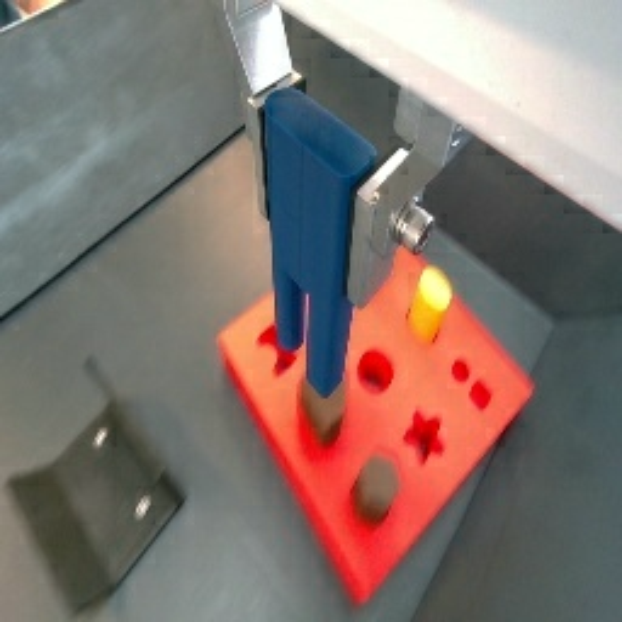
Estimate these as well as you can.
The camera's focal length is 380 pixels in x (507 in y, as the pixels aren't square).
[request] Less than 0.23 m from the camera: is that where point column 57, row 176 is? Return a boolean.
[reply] false
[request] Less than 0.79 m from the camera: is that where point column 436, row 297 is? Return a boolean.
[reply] true
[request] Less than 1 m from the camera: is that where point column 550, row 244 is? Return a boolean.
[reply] true
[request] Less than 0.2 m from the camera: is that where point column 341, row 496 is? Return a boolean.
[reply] false
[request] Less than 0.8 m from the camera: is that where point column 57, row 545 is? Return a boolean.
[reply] true
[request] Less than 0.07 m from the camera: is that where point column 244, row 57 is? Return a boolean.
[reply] false
